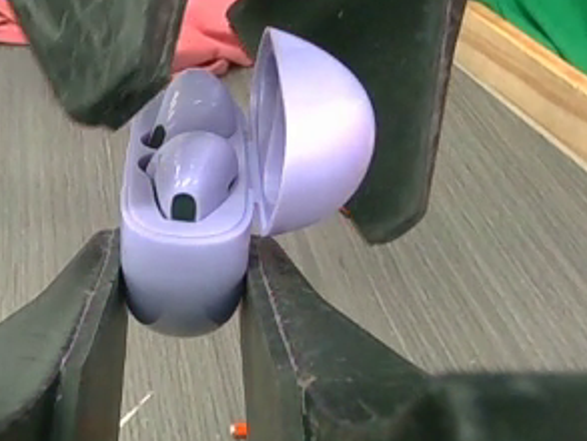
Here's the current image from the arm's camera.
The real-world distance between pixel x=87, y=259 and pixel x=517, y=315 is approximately 37 centimeters.
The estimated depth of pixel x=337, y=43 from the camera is 17 centimeters.
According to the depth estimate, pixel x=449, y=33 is 16 centimeters from the camera.
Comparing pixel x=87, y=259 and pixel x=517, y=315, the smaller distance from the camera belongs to pixel x=87, y=259.
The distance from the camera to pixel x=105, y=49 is 9 centimeters.
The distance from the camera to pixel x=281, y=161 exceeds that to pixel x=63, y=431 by 4 centimeters.
